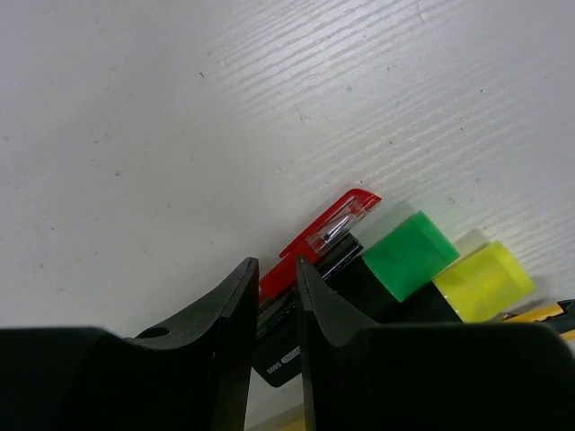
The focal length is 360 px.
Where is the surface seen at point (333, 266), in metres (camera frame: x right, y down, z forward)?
(0.020, 0.021, 0.157)

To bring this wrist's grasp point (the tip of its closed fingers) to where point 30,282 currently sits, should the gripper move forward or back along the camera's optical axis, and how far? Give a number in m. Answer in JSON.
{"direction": "forward", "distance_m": 0.030}

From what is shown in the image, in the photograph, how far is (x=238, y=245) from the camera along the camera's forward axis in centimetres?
16.6

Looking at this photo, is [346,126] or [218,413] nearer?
[218,413]

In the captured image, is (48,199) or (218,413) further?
(48,199)

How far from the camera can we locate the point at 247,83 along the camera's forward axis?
0.153 m

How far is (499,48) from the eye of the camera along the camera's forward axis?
0.466 ft

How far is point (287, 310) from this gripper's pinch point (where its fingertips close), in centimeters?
2.4

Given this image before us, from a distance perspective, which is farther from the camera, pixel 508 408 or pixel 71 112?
pixel 71 112

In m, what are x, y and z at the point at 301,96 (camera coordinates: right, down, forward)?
(0.005, -0.052, 0.152)

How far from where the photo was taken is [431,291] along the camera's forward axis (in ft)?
0.493

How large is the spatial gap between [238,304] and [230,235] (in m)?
0.068

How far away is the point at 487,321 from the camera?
157mm

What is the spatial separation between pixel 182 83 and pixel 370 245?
0.361 ft

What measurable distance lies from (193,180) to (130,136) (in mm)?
35

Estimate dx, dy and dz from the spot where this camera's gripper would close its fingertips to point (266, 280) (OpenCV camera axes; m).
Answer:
(-0.005, 0.009, 0.014)

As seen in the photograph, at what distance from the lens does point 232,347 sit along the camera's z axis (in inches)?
3.80

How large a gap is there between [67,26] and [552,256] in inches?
9.32

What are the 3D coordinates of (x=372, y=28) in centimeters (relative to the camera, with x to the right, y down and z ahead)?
(3.4, -7.8, 14.4)

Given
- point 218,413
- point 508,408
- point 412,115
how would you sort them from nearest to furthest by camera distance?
1. point 508,408
2. point 218,413
3. point 412,115

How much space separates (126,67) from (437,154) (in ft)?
0.463

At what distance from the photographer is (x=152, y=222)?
6.60 inches

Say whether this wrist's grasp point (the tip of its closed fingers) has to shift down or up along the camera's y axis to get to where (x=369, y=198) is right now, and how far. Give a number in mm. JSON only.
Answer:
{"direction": "up", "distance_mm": 28}

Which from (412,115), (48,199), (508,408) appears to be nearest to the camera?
(508,408)

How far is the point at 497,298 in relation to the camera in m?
0.146

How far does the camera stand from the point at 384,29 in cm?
14.4

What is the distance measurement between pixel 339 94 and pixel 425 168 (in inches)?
1.92
